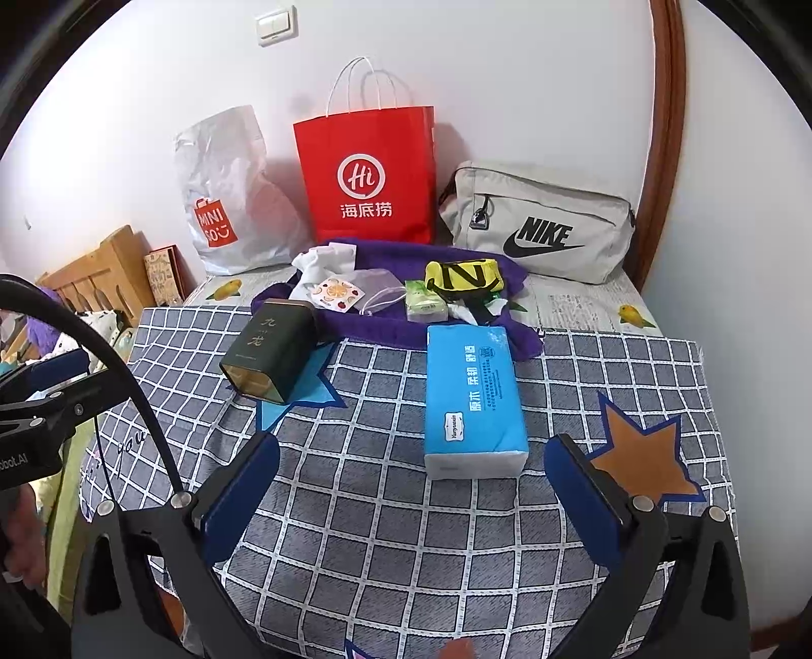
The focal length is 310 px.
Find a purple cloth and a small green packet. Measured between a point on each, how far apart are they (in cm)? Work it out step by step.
Purple cloth: pixel (389, 328), depth ~ 38.5 cm
Small green packet: pixel (425, 303), depth ~ 41.3 cm
Gap in the image plane ~ 5.7 cm
Depth gap = 41.3 - 38.5 = 2.8 cm
Total distance = sqrt(gap in the image plane**2 + depth gap**2) = sqrt(5.7**2 + 2.8**2) = 6.4 cm
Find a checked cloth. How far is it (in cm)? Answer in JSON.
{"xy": [386, 533], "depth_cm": 24.0}
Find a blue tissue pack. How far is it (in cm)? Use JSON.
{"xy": [475, 401], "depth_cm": 26.6}
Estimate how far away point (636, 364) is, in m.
0.34
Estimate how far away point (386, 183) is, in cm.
48.1
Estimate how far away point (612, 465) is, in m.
0.26
